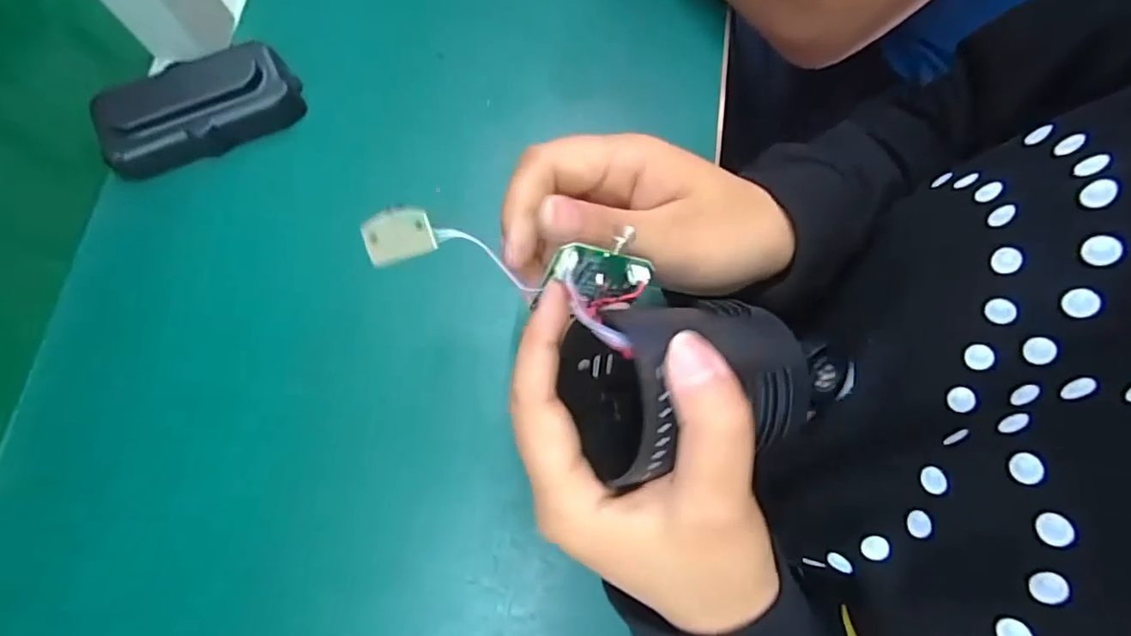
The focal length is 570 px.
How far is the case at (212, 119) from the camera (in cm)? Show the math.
Edge pixels: (98, 141), (298, 78)
Actual size ≈ 11.8 cm
Apparent size = √((298 − 98)² + (141 − 78)²) = 210 px
Depth = focal length × actual size ÷ apparent size = 570 × 11.8 ÷ 210 = 32.0 cm
